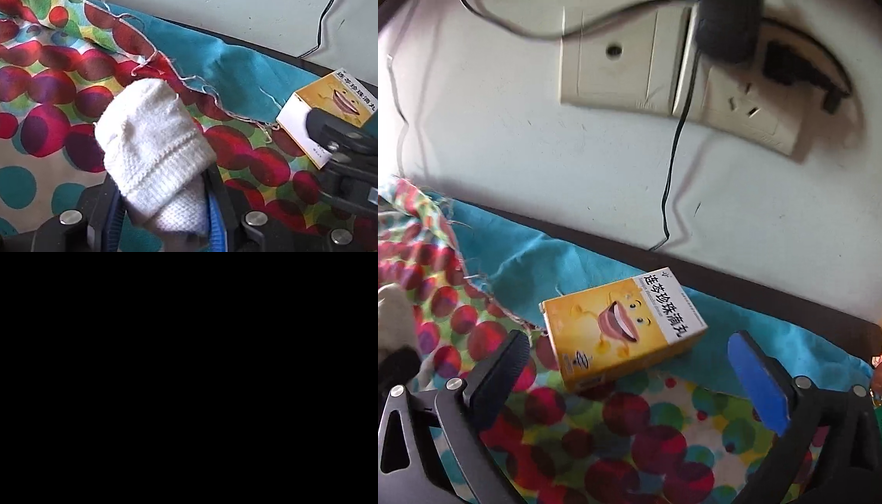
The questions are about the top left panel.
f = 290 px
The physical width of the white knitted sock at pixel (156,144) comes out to 3.5 centimetres.
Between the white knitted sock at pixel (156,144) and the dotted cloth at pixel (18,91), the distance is 11.9 centimetres.
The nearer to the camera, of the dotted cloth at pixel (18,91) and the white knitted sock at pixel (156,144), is the white knitted sock.
